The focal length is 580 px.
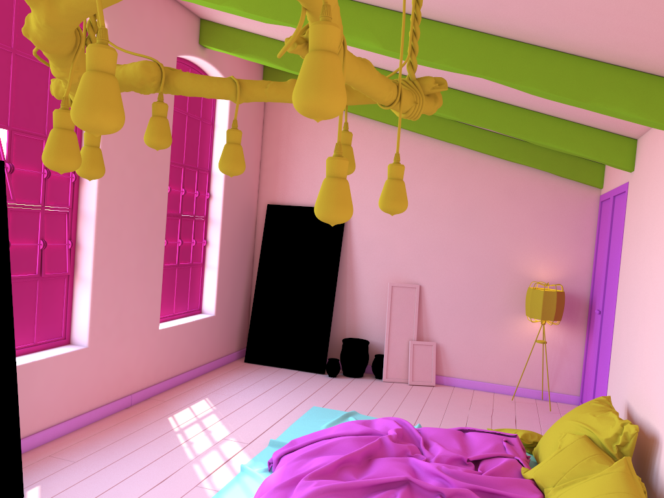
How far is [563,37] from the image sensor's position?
3.38 meters

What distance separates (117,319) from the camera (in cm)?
545

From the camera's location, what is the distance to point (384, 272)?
305 inches

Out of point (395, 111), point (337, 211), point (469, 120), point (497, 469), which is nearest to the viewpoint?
point (337, 211)

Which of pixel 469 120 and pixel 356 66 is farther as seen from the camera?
pixel 469 120

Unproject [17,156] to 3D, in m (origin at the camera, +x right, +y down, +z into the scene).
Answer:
(-2.43, -0.77, 4.45)

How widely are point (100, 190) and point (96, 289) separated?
88 centimetres

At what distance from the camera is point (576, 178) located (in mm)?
6888

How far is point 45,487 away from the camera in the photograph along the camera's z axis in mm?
3950

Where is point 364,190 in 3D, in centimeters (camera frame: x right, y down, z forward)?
(43, -88, 779)

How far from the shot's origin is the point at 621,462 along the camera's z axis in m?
3.41

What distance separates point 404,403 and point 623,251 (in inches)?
112

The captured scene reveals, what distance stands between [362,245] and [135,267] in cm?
321

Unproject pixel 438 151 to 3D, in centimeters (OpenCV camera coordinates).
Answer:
(139, -136, 749)

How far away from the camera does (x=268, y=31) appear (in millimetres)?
5868

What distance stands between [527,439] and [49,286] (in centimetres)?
420

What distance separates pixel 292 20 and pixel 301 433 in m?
3.56

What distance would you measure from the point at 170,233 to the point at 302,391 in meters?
2.38

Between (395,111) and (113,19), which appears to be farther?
(113,19)

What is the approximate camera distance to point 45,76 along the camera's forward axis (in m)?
4.64

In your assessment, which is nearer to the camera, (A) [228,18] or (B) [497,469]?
(B) [497,469]

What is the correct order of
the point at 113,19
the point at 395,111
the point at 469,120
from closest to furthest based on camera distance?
the point at 395,111 → the point at 113,19 → the point at 469,120

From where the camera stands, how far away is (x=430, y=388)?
729 centimetres
